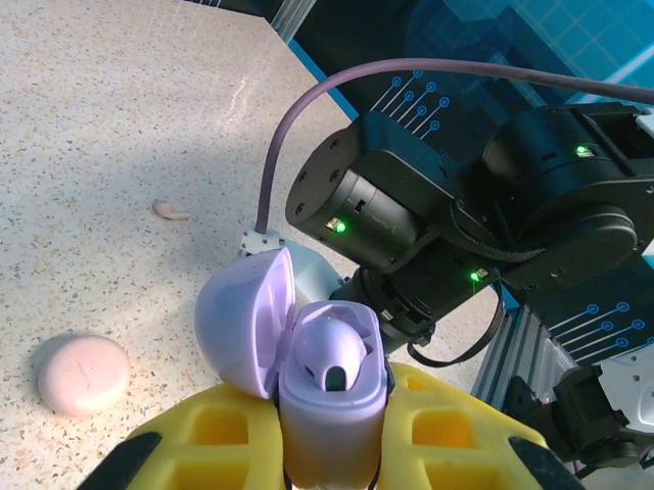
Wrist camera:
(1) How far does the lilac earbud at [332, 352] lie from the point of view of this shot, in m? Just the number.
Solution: 0.074
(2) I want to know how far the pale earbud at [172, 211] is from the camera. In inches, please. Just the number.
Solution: 14.4
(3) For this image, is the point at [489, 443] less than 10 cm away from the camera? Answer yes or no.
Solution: Yes.
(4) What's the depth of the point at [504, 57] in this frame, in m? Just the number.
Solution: 0.647
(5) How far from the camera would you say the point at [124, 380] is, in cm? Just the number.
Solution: 24.9
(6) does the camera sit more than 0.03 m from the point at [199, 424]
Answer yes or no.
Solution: Yes.
